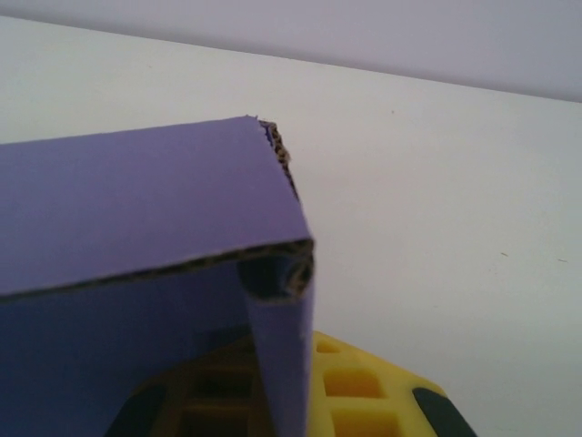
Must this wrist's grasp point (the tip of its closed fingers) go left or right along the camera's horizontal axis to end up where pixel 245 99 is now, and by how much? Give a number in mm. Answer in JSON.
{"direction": "left", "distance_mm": 48}

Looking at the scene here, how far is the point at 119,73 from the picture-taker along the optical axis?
35.5 cm

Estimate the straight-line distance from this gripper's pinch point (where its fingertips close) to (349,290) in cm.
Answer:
16.4

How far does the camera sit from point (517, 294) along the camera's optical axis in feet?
0.883

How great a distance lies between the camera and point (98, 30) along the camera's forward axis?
38.6cm

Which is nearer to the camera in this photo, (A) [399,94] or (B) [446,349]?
(B) [446,349]

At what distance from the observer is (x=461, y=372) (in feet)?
0.751

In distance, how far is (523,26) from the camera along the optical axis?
38.1 cm

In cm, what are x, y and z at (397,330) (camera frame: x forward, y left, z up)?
(24.0, -7.1, -7.6)

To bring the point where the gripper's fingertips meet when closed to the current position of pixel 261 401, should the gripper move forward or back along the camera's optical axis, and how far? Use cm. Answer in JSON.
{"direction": "back", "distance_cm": 3.3}

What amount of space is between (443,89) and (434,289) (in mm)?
269

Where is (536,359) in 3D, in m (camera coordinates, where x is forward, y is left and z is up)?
(0.241, -0.167, -0.097)

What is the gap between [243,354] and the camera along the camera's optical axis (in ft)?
0.253

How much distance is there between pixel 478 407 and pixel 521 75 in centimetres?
39.8

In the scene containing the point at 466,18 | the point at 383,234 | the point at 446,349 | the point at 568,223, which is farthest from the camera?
the point at 466,18

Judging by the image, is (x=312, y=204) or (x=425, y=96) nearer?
(x=312, y=204)

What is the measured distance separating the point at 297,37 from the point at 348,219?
22.3 centimetres

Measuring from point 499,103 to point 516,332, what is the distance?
28.8cm

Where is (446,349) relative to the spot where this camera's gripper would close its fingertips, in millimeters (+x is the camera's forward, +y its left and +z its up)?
(143, -102, -52)

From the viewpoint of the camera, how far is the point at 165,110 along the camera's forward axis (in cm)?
33.3

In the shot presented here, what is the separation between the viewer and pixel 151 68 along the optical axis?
14.37 inches

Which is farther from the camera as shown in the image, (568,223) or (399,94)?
(399,94)

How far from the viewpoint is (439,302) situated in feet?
0.840

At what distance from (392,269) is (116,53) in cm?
35.2

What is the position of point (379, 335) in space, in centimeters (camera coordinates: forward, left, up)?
(23.6, -5.8, -7.8)

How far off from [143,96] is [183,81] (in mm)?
44

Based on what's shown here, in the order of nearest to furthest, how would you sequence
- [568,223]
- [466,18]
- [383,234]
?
1. [383,234]
2. [568,223]
3. [466,18]
